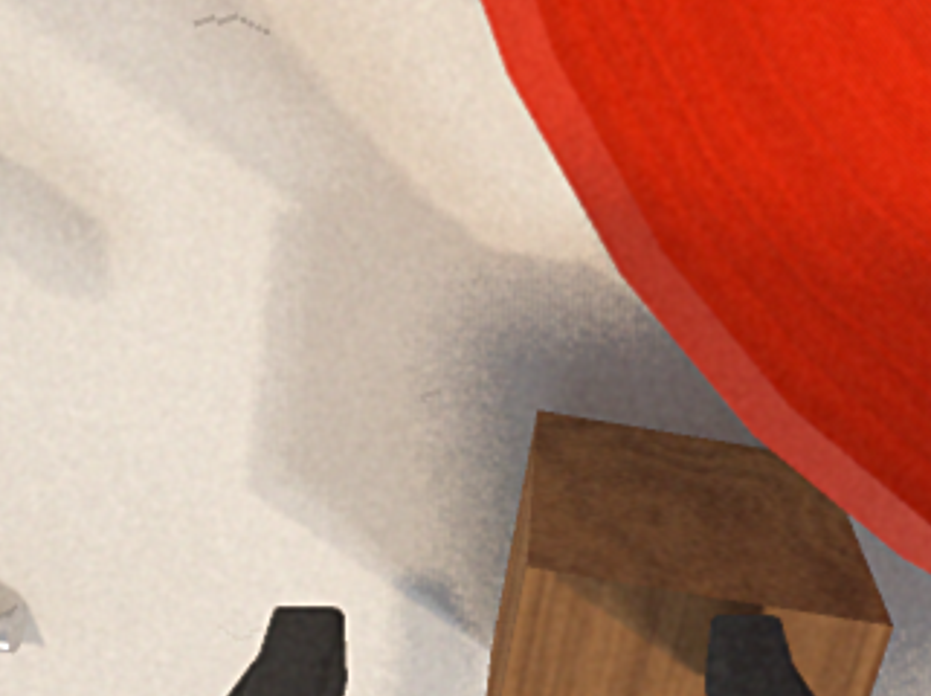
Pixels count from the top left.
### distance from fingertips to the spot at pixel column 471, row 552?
3.7 centimetres

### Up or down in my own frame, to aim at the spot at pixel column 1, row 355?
up

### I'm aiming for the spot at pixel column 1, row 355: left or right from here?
left

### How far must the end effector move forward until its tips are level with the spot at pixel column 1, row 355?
3.6 centimetres

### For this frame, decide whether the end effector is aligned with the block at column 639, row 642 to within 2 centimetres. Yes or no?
yes

